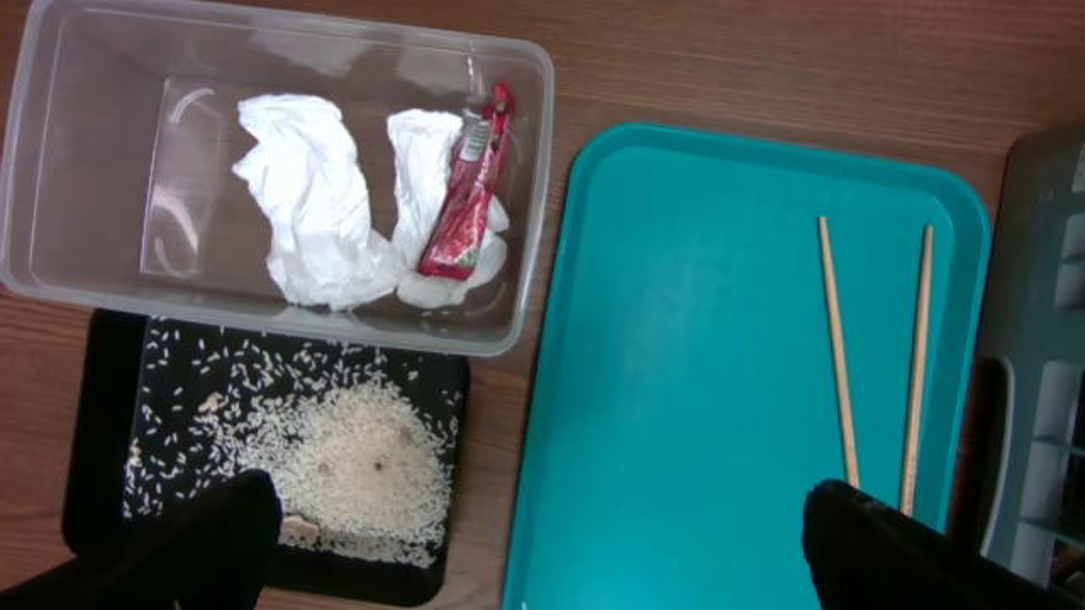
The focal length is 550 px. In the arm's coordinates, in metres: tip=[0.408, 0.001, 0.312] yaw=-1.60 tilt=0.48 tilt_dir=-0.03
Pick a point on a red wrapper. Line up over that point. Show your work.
Red wrapper: at (461, 195)
Going straight down, the gripper lands at: (543, 365)
Gap right in the image ~ -0.055 m
Gap up in the image ~ 0.115 m
Image right, in the arm's axes = (cos(yaw), sin(yaw)) = (cos(-1.60), sin(-1.60)) = (-0.029, -1.000)
Image up, in the arm's axes = (-sin(yaw), cos(yaw)) = (1.000, -0.029)
Move = gap right * image right + gap up * image up = -0.055 * (-0.029, -1.000) + 0.115 * (1.000, -0.029) = (0.117, 0.052) m
New position = tip + move = (0.408, 0.001) + (0.117, 0.052) = (0.525, 0.053) m
Distance to move = sqrt(0.117**2 + 0.052**2) = 0.128 m
Lined up before moving (within 0.02 m)? 0.128 >= 0.02, so no
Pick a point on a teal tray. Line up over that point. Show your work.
Teal tray: at (678, 426)
Going straight down, the gripper lands at: (543, 365)
Gap right in the image ~ 0.099 m
Gap up in the image ~ -0.044 m
Image right, in the arm's axes = (cos(yaw), sin(yaw)) = (cos(-1.60), sin(-1.60)) = (-0.029, -1.000)
Image up, in the arm's axes = (-sin(yaw), cos(yaw)) = (1.000, -0.029)
Move = gap right * image right + gap up * image up = 0.099 * (-0.029, -1.000) + (-0.044) * (1.000, -0.029) = (-0.047, -0.098) m
New position = tip + move = (0.408, 0.001) + (-0.047, -0.098) = (0.361, -0.097) m
Distance to move = sqrt((-0.047)**2 + (-0.098)**2) = 0.109 m
Lined up before moving (within 0.02 m)? 0.109 >= 0.02, so no
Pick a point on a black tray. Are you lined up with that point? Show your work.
Black tray: at (102, 441)
Going straight down, the gripper lands at: (543, 365)
Gap right in the image ~ -0.316 m
Gap up in the image ~ -0.057 m
Image right, in the arm's axes = (cos(yaw), sin(yaw)) = (cos(-1.60), sin(-1.60)) = (-0.029, -1.000)
Image up, in the arm's axes = (-sin(yaw), cos(yaw)) = (1.000, -0.029)
Move = gap right * image right + gap up * image up = -0.316 * (-0.029, -1.000) + (-0.057) * (1.000, -0.029) = (-0.048, 0.318) m
New position = tip + move = (0.408, 0.001) + (-0.048, 0.318) = (0.360, 0.319) m
Distance to move = sqrt((-0.048)**2 + 0.318**2) = 0.322 m
Lined up (within 0.02 m)? 0.322 >= 0.02, so no
